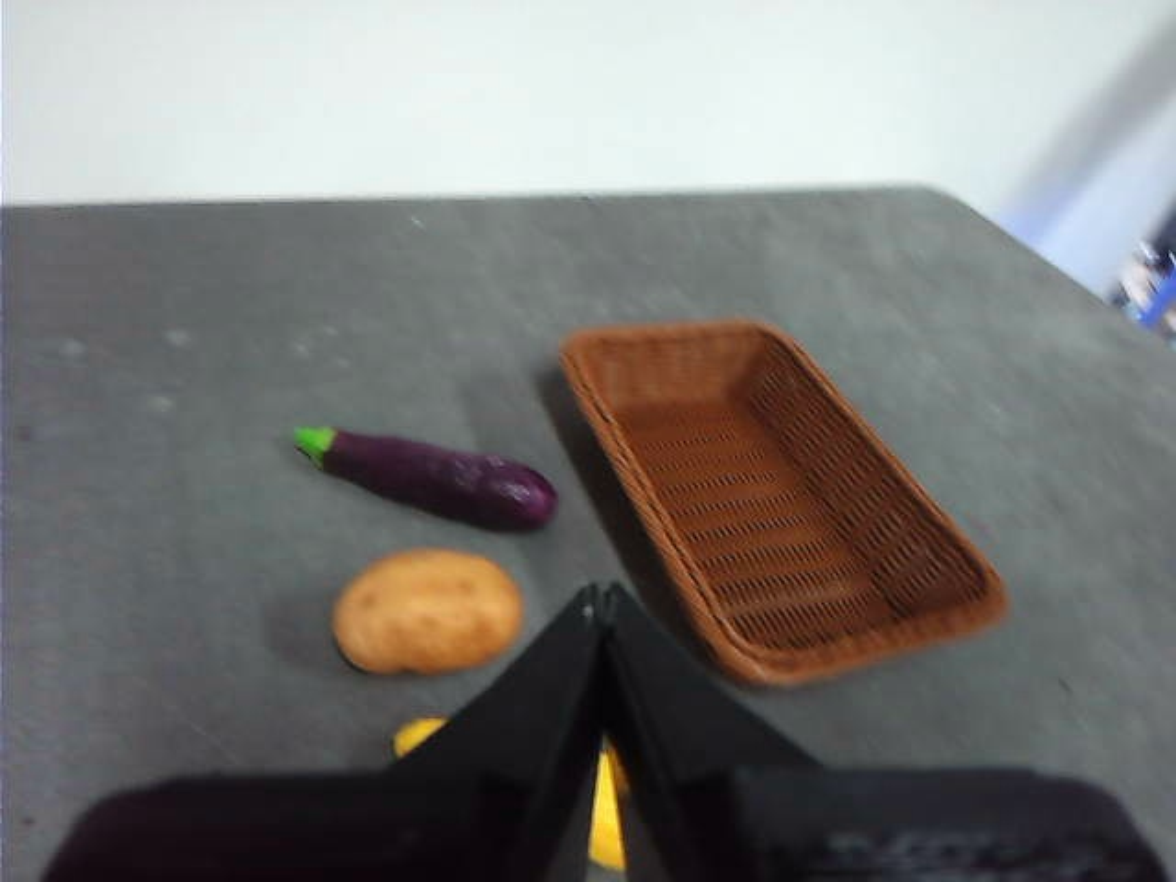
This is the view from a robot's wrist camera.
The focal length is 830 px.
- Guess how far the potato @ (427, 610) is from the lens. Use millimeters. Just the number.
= 404
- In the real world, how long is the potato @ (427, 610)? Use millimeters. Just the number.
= 91
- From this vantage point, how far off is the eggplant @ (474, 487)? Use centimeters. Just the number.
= 49.8
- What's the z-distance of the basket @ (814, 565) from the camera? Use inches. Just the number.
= 21.6
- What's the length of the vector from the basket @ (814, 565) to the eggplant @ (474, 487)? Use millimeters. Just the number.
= 228
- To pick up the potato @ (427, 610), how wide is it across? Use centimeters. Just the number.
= 6.0
